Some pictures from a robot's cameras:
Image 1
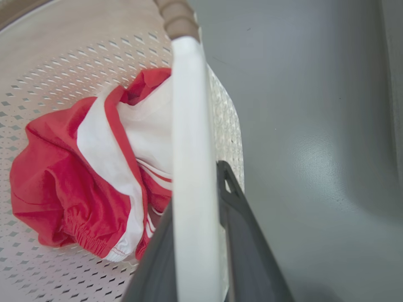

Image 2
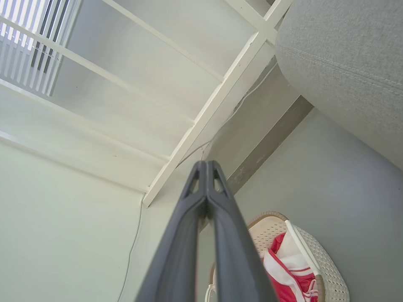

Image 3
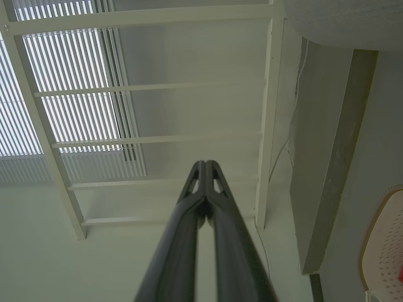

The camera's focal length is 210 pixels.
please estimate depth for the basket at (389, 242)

It's roughly 41.4 cm from the lens.

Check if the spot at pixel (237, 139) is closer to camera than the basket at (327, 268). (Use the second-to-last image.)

no

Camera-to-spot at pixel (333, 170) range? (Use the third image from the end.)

Close to 18.0 cm.

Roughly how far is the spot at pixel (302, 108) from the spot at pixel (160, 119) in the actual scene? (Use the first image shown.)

Looks like 13.0 cm.

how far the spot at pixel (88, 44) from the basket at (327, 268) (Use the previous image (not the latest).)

Roughly 104.4 cm in a straight line.

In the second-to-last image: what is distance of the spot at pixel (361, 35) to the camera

About 20.4 cm.

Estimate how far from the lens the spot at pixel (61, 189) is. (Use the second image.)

Its depth is about 78.4 cm.

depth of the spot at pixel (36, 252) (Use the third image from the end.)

The spot at pixel (36, 252) sits about 18.5 cm away.

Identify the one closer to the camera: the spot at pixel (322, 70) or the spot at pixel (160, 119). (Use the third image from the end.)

The spot at pixel (160, 119) is nearer the lens.

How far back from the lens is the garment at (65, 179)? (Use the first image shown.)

Its depth is about 16.9 cm.

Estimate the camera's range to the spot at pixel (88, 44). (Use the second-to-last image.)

80.6 cm or so.

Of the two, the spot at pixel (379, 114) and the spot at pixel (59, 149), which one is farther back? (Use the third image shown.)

The spot at pixel (59, 149) is further away.

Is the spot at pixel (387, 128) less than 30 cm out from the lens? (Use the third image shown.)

no

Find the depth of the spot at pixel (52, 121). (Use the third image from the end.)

I'd estimate 16.9 cm.

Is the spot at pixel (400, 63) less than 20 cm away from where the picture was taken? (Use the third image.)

no

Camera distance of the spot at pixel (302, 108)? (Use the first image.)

It's roughly 18.7 cm from the lens.

